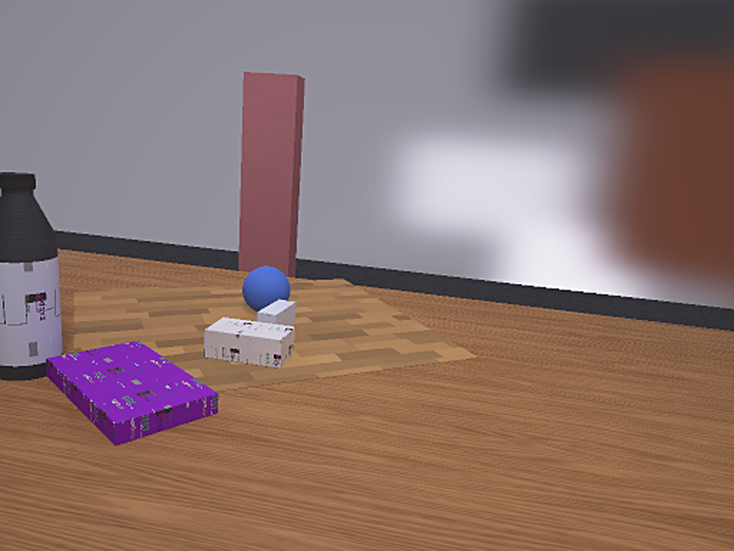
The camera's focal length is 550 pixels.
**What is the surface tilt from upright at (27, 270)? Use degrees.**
0

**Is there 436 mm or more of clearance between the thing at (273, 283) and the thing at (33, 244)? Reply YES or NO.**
NO

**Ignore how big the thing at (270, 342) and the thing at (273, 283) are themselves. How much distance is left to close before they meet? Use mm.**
103

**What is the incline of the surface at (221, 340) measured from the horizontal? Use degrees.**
90

